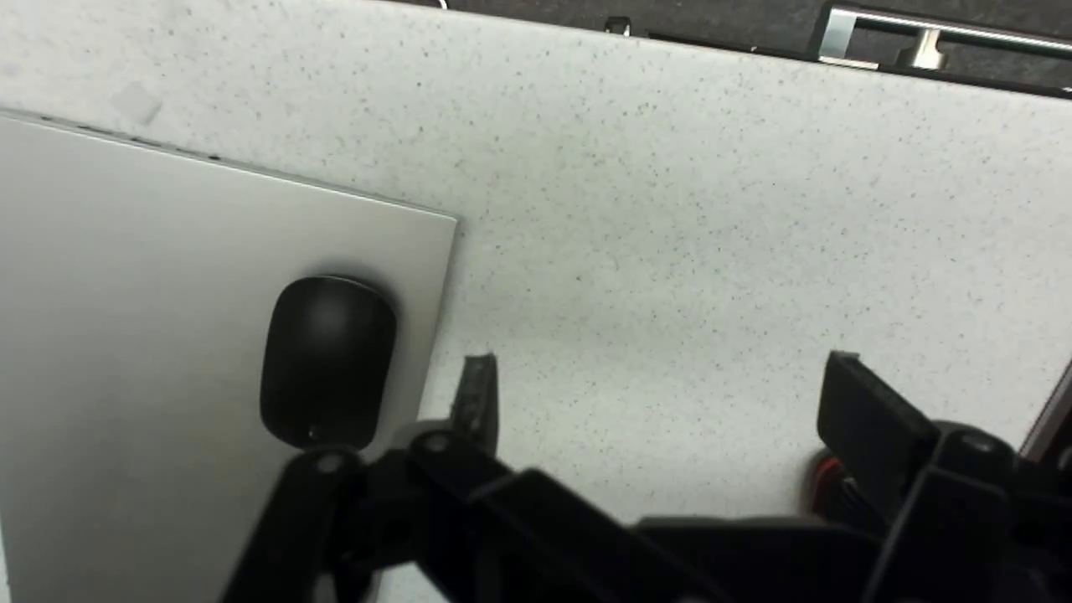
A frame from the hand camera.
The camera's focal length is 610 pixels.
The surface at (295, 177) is 0mm above the work surface.
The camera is 317mm above the work surface.
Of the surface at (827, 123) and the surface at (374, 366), the surface at (374, 366) is higher.
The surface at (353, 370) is 37mm above the work surface.
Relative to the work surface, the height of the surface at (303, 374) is 42mm.
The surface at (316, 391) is 41mm above the work surface.
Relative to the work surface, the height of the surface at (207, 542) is 16mm.
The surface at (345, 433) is 36mm above the work surface.
